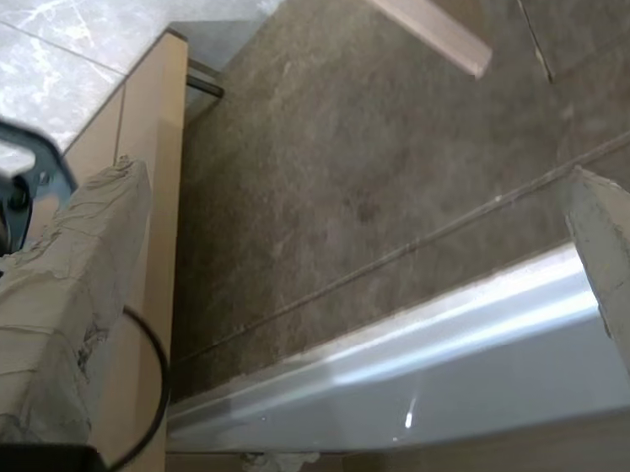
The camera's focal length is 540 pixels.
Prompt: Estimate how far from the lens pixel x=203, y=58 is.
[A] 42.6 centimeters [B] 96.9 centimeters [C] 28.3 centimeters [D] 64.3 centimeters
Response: [B] 96.9 centimeters

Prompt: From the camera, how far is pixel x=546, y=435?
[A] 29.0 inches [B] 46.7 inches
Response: [B] 46.7 inches

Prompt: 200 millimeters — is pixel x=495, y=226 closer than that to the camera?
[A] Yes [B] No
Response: [B] No

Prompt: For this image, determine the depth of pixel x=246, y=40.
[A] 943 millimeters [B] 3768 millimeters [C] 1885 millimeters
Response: [A] 943 millimeters

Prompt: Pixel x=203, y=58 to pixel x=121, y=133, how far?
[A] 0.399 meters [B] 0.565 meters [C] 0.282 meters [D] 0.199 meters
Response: [D] 0.199 meters

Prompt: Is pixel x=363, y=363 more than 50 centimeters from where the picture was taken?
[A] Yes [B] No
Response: [A] Yes

